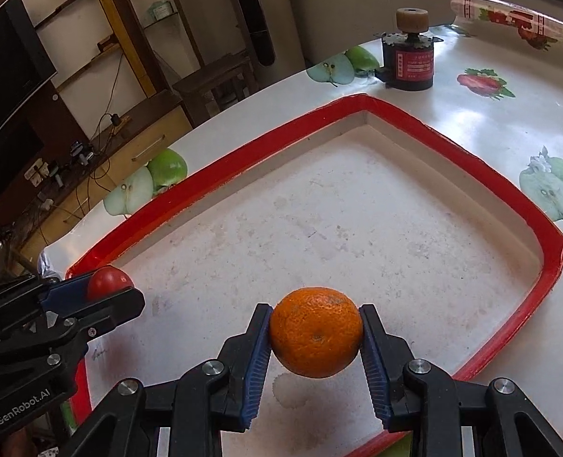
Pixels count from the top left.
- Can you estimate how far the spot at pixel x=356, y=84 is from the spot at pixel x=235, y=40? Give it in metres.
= 1.881
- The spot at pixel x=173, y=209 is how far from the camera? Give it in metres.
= 0.218
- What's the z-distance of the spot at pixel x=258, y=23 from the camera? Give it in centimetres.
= 146.6
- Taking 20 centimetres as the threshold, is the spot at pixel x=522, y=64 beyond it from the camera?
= Yes.
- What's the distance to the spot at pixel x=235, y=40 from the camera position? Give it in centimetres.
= 171.9
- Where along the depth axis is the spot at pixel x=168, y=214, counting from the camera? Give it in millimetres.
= 218
